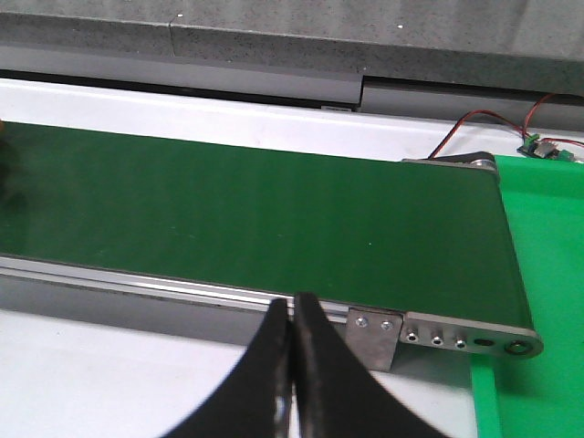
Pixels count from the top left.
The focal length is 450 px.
(1) What's the straight distance from the spot at column 362, row 260 over to the spot at column 143, row 277? Use inches. Return JSON.
Solution: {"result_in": 5.9}
(2) How much distance separates the camera from the spot at column 453, row 208? Use inches. Return JSON.
Solution: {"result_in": 13.3}
(3) distance from camera to the spot at column 552, row 360? Use inches. Return JSON.
Solution: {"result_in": 12.5}
(4) Checking: how far is the spot at column 286, row 13 from my camera right now? Use inches. Return JSON.
Solution: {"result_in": 20.2}
(5) What depth does the camera see the spot at column 172, row 280 at? Use inches. Return JSON.
Solution: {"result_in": 11.8}
(6) How far back from the lens is the spot at column 362, row 260? Use inches. Return JSON.
Solution: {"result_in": 12.1}
(7) Tell me the distance from the viewpoint to the spot at column 83, row 283. Use inches. Return JSON.
Solution: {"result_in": 12.5}
(8) Distance of the spot at column 143, row 277 from the lens? Use inches. Return JSON.
Solution: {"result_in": 11.9}
